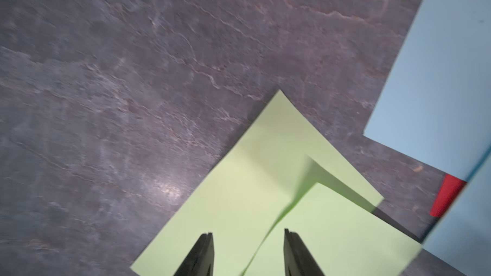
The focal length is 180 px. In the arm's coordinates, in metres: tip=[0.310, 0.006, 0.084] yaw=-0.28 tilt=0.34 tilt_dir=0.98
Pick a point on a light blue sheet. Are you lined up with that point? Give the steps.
Light blue sheet: at (437, 117)
Where the gripper would land: (237, 190)
Offset right in the picture ≈ 0.186 m
Offset up in the picture ≈ 0.061 m
Picture right, in the arm's axes = (cos(yaw), sin(yaw)) = (cos(-0.28), sin(-0.28)) = (0.961, -0.276)
Picture up, in the arm's axes = (-sin(yaw), cos(yaw)) = (0.276, 0.961)
Move = offset right * picture right + offset up * picture up = 0.186 * (0.961, -0.276) + 0.061 * (0.276, 0.961) = (0.196, 0.007) m
Goal = tip + move = (0.310, 0.006) + (0.196, 0.007) = (0.506, 0.013) m
Distance to move = sqrt(0.196^2 + 0.007^2) = 0.196 m
Lined up (within 0.02 m)? 0.196 >= 0.02, so no
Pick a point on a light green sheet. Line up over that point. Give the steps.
Light green sheet: at (281, 157)
Where the gripper would land: (237, 190)
Offset right in the picture ≈ 0.040 m
Offset up in the picture ≈ 0.028 m
Picture right, in the arm's axes = (cos(yaw), sin(yaw)) = (cos(-0.28), sin(-0.28)) = (0.961, -0.276)
Picture up, in the arm's axes = (-sin(yaw), cos(yaw)) = (0.276, 0.961)
Move = offset right * picture right + offset up * picture up = 0.040 * (0.961, -0.276) + 0.028 * (0.276, 0.961) = (0.046, 0.016) m
Goal = tip + move = (0.310, 0.006) + (0.046, 0.016) = (0.356, 0.022) m
Distance to move = sqrt(0.046^2 + 0.016^2) = 0.049 m
Lined up before the move (within 0.02 m)? 0.049 >= 0.02, so no
